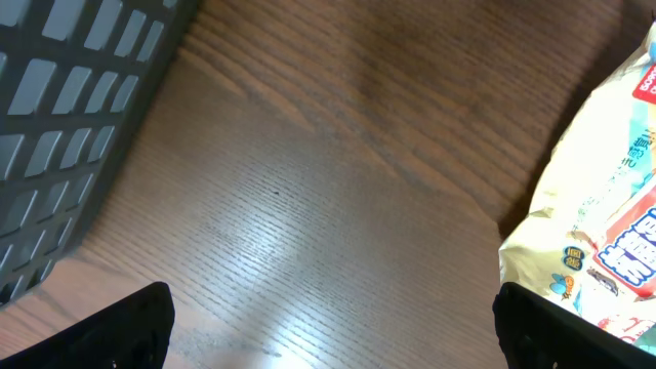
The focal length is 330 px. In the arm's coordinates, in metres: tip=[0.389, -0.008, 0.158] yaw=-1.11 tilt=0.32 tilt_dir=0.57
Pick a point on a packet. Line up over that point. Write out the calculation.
Packet: pixel (577, 254)
Where the gripper would land: (337, 199)
Error right in the picture: about 0.161 m
Error up in the picture: about -0.027 m
Picture right, in the arm's axes = (cos(yaw), sin(yaw)) = (cos(-1.11), sin(-1.11)) = (0.445, -0.896)
Picture up, in the arm's axes = (-sin(yaw), cos(yaw)) = (0.896, 0.445)
Move = error right * picture right + error up * picture up = 0.161 * (0.445, -0.896) + (-0.027) * (0.896, 0.445) = (0.047, -0.156) m
Target = tip + move = (0.389, -0.008) + (0.047, -0.156) = (0.436, -0.164) m
Length of the move = sqrt(0.047^2 + (-0.156)^2) = 0.163 m
Already lined up (within 0.02 m)? 0.163 >= 0.02, so no
